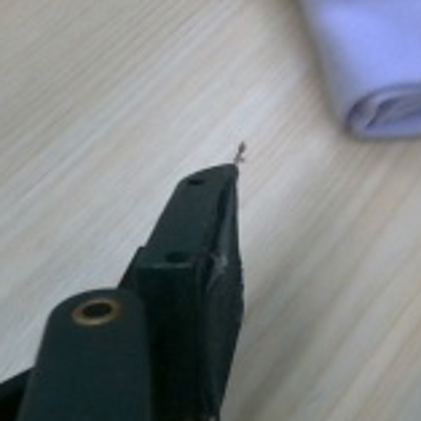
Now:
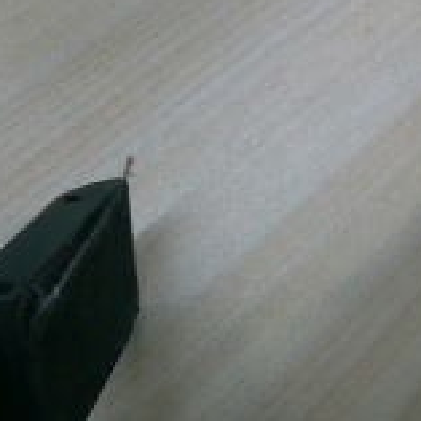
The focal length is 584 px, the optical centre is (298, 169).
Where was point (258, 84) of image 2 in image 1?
out of view
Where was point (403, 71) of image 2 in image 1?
[73, 281]
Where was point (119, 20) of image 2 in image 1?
out of view
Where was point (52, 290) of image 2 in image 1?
on the gripper
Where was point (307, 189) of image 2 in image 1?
out of view
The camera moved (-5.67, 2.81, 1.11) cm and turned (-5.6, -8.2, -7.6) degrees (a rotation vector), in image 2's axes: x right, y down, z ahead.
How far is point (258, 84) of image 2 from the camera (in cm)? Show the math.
Same point in image 1: out of view, so can't triangulate
Depth by eye ≈ 12.4 cm
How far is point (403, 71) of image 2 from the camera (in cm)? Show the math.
Same point in image 1: (73, 281)
Lens distortion: small
Corrected for the turn = (73, 281) rotated by (5.6, 8.2, 7.6) degrees = (158, 196)
Parallax in x = 158 - 403 = -245 px
Pixels from centre = 158 - 298 = -140 px
Depth = (focal length × move right - pixels from centre × move ahead) / parallax = (584 × (-5.67) - (-140) × 1.11) / (-245) = (-3311.28 - (-155.4)) / (-245) = -3155.88 / (-245) = 12.9 cm
